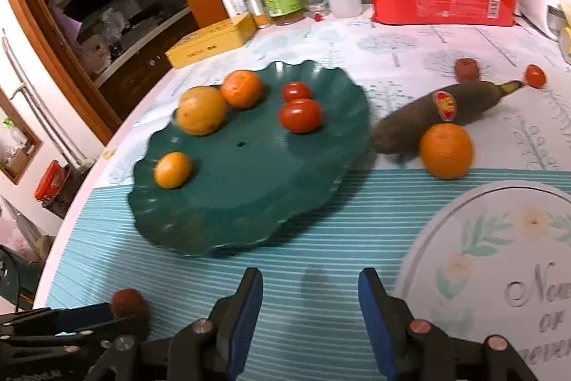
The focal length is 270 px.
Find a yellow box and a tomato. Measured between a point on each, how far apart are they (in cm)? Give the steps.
Yellow box: at (224, 36), depth ~ 42.8 cm
Tomato: at (300, 115), depth ~ 21.7 cm
Offset in the image plane ~ 29.4 cm
Depth offset = 42.8 - 21.7 = 21.1 cm
Distance = sqrt(offset in the image plane**2 + depth offset**2) = sqrt(29.4**2 + 21.1**2) = 36.2 cm
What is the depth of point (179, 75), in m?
0.45
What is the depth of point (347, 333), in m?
0.14
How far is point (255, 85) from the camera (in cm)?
26.6
